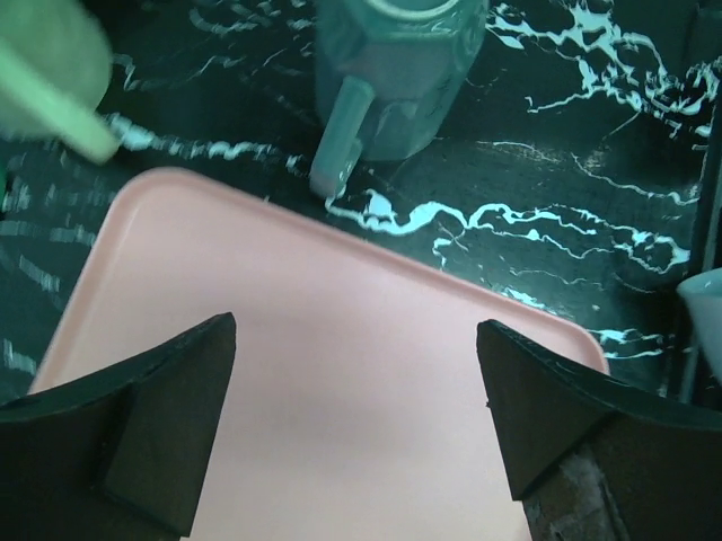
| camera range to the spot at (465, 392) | 10.3in |
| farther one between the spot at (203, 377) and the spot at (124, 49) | The spot at (124, 49) |
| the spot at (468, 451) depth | 10.2in |
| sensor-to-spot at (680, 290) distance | 10.0in |
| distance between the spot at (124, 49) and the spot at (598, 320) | 13.3in |
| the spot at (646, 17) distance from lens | 11.3in |
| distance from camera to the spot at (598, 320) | 10.7in |
